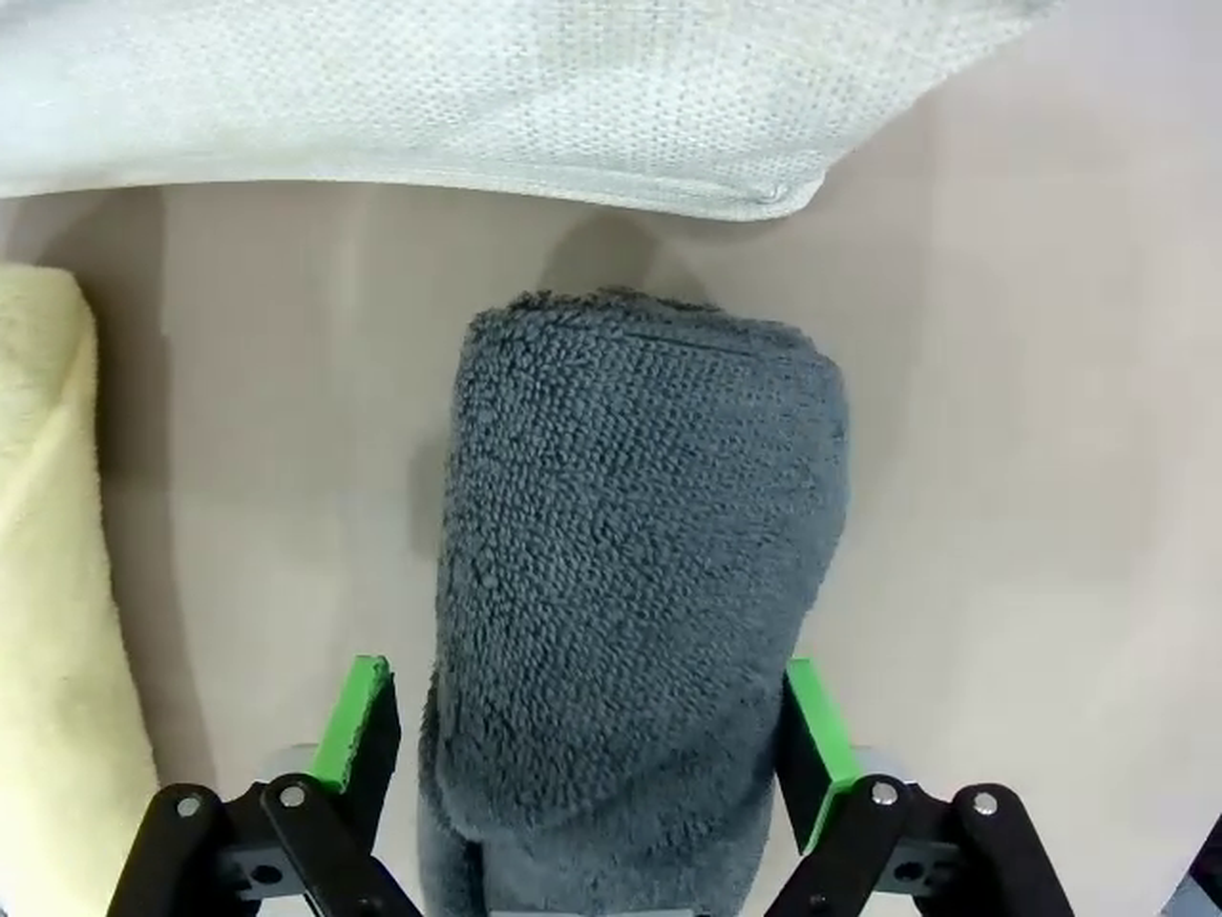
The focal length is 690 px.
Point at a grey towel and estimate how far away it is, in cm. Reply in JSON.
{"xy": [640, 574], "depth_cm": 10.1}
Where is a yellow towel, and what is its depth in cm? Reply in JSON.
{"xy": [48, 574], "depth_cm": 13.2}
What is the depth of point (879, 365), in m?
0.168
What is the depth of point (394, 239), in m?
0.159
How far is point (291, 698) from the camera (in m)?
0.194
